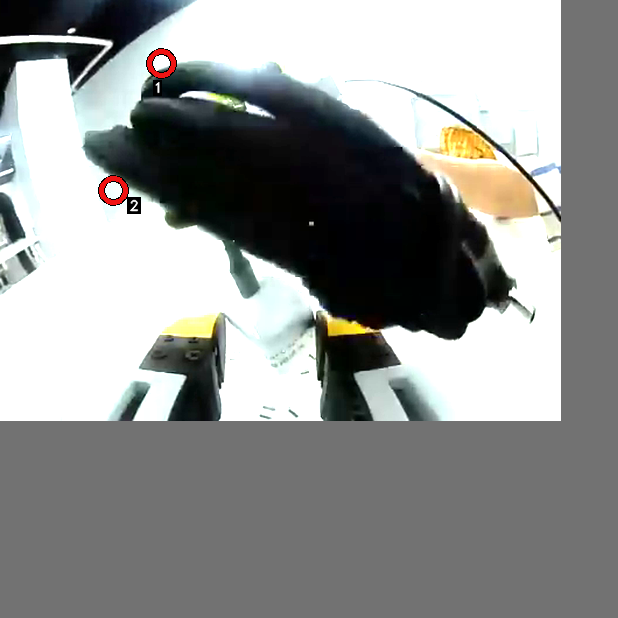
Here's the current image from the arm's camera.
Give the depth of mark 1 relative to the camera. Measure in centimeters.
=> The image puts mark 1 at a depth of 212.0 cm.
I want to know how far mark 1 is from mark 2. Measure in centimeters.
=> Measured point to point, mark 1 and mark 2 are 185.8 cm apart.
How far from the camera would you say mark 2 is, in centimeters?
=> The distance from the camera to mark 2 is 286.9 cm.
